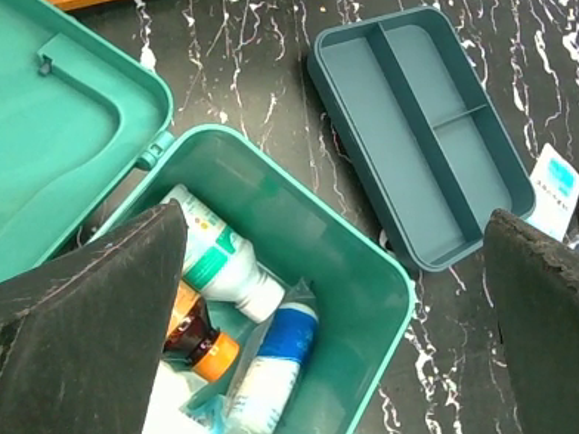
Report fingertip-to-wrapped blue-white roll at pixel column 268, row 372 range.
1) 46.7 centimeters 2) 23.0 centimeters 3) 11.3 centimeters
2
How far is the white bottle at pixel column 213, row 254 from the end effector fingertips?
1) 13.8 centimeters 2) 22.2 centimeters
2
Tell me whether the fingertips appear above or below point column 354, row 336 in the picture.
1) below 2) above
2
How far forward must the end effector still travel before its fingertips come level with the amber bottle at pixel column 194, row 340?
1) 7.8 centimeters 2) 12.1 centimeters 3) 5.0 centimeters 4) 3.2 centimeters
3
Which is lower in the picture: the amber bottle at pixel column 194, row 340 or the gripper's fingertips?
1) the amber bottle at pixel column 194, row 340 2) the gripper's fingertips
1
